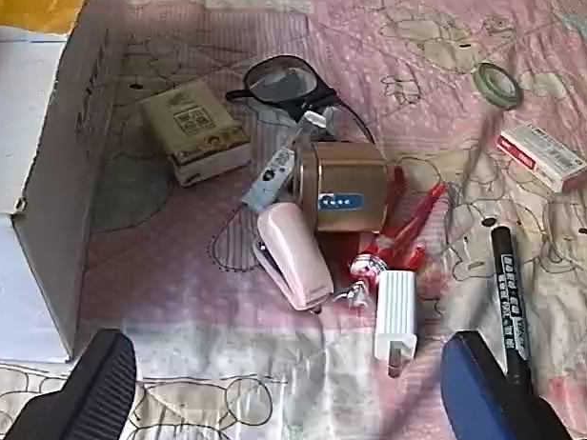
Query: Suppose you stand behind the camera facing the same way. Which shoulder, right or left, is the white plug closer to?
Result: right
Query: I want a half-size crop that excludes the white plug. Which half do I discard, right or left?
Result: right
